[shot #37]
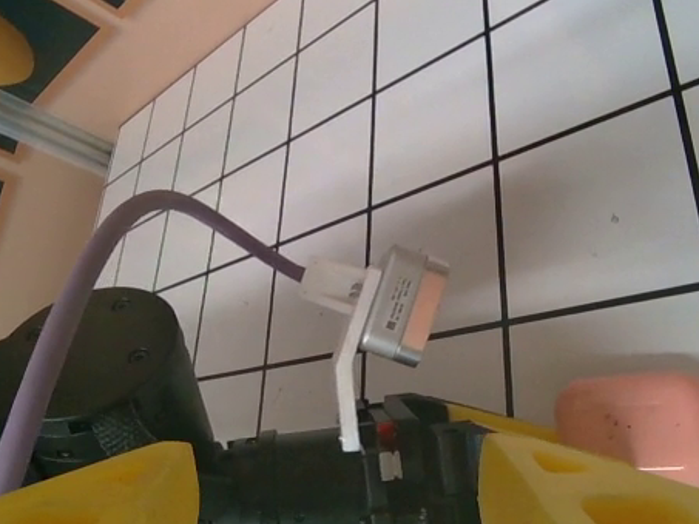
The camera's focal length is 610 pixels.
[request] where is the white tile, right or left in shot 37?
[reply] Right
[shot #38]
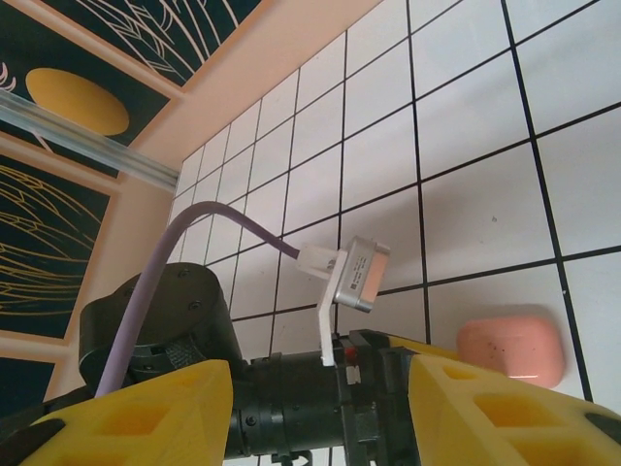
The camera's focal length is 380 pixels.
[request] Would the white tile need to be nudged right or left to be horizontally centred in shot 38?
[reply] Left
